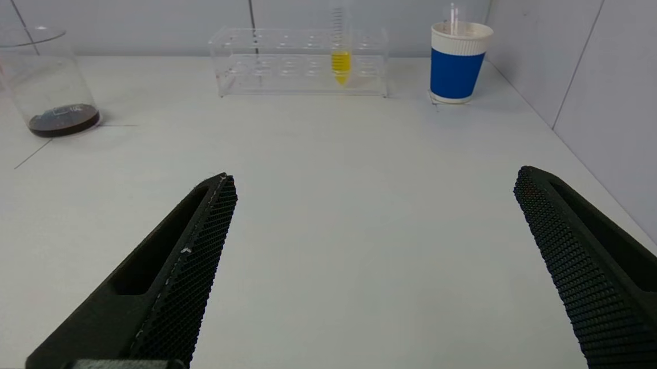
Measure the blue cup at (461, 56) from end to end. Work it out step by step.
Real span: about 10.6 cm
Opposite edges: (460, 103), (462, 22)
Span in the image = sqrt((462 - 460)^2 + (103 - 22)^2) = 81 px
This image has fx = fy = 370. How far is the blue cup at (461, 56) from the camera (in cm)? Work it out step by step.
Depth = focal length * real span / span in the image = 370 * 10.6 / 81 = 48.4 cm
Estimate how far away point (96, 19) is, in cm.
63.4
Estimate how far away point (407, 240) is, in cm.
30.4
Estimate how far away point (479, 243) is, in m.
0.302
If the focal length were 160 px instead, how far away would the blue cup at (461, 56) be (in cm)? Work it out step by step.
Depth = focal length * real span / span in the image = 160 * 10.6 / 81 = 20.9 cm
